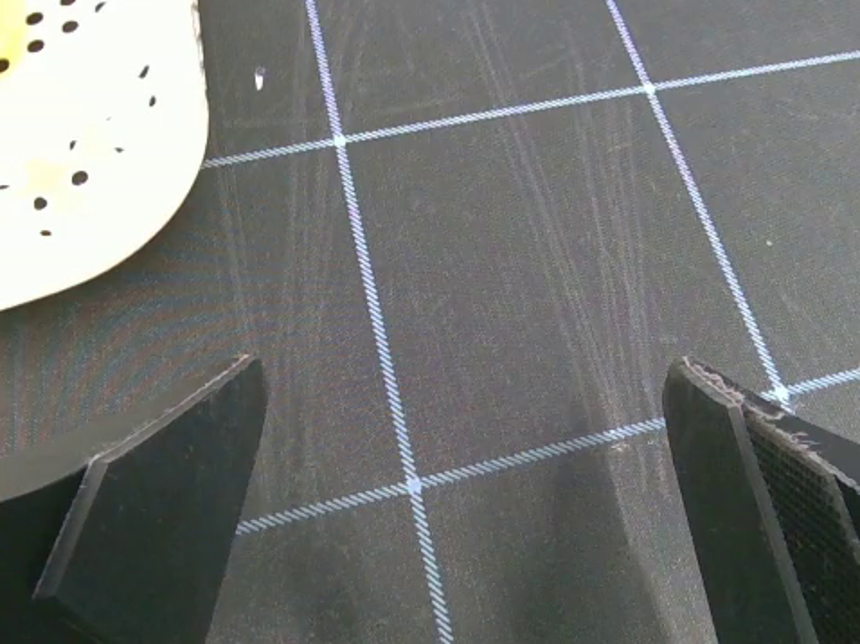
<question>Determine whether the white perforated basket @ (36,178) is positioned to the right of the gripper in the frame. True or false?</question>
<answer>False.</answer>
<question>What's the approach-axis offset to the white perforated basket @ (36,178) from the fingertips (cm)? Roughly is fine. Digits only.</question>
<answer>7</answer>
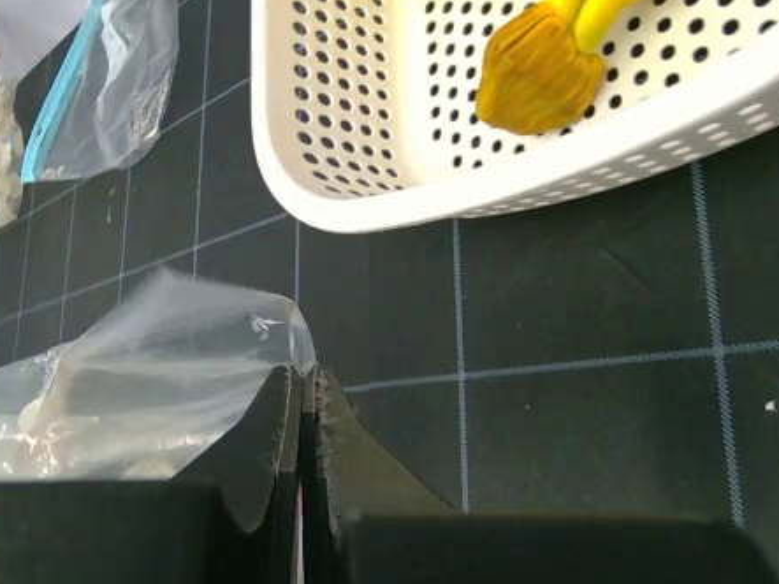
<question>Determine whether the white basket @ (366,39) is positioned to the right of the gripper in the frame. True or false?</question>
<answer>True.</answer>
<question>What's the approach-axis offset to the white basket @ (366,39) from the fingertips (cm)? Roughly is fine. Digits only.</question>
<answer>24</answer>
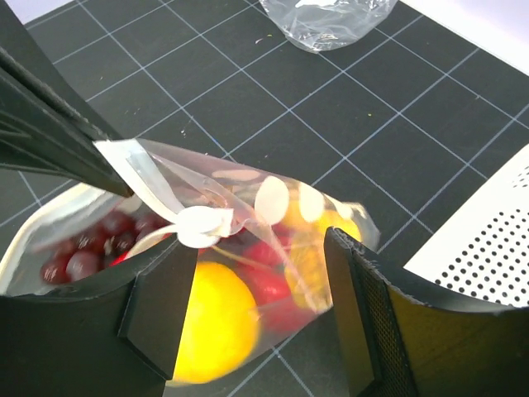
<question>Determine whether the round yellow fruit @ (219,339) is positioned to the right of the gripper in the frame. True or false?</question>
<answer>False.</answer>
